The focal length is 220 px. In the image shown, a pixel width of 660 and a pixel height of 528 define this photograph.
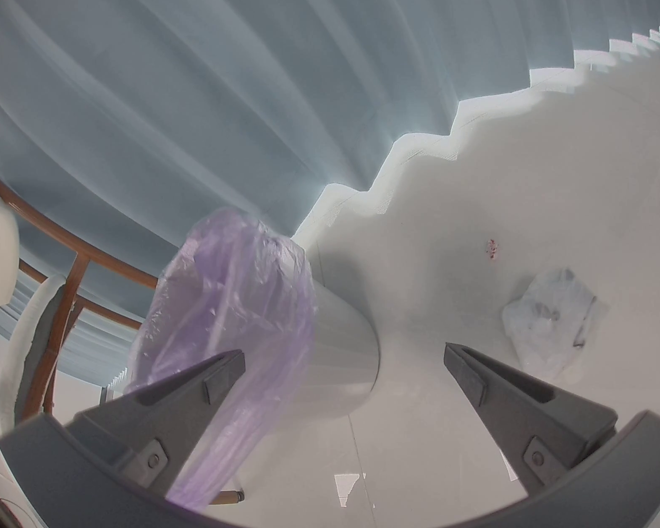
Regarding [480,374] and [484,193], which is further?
[484,193]

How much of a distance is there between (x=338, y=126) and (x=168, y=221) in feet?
1.348

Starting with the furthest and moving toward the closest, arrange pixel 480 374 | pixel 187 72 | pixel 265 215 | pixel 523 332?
pixel 265 215 → pixel 187 72 → pixel 523 332 → pixel 480 374

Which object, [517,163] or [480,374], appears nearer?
[480,374]

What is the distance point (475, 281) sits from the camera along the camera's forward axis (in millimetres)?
251

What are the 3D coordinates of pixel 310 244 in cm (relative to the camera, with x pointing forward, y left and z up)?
(49.7, 4.4, 4.5)

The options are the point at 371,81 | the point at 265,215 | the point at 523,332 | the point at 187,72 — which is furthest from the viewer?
the point at 265,215

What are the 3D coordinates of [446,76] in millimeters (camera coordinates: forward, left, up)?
(295, -222, 362)

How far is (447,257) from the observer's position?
29.0 cm

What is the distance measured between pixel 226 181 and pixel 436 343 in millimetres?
435

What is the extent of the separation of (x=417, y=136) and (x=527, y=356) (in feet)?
1.498

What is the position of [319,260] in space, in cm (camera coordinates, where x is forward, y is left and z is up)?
(45.4, 2.1, 0.7)

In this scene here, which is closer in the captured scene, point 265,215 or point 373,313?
point 373,313

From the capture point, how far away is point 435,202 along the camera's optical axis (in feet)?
1.118

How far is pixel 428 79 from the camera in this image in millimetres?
280

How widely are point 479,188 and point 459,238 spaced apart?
100mm

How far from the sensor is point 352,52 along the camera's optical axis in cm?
27.6

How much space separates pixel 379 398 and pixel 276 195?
407mm

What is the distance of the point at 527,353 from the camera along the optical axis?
0.546ft

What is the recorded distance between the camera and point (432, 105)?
1.046ft

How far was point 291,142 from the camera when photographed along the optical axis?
39.7 cm

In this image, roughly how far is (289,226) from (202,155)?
0.231 meters

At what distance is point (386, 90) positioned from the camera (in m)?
0.334
